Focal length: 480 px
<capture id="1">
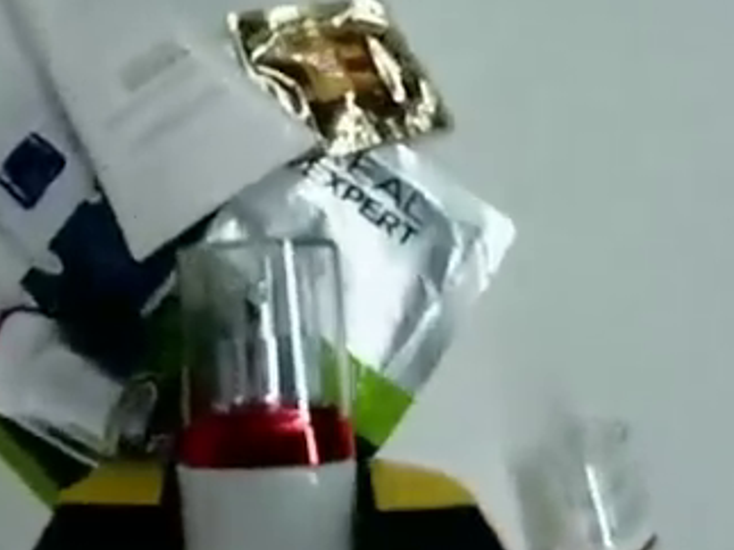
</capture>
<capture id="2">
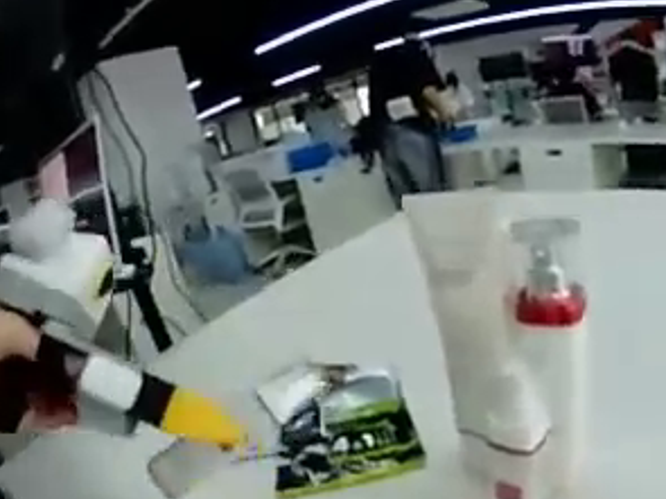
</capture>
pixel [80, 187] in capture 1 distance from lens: 129 millimetres
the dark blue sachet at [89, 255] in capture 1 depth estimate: 124 millimetres
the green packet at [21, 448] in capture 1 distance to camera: 109 millimetres
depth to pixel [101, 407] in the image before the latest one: 97 millimetres
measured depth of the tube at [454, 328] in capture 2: 268 millimetres
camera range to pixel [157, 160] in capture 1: 120 millimetres
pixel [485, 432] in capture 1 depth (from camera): 139 millimetres
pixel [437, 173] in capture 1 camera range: 152 millimetres
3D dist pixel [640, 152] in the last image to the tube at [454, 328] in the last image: 3041 millimetres
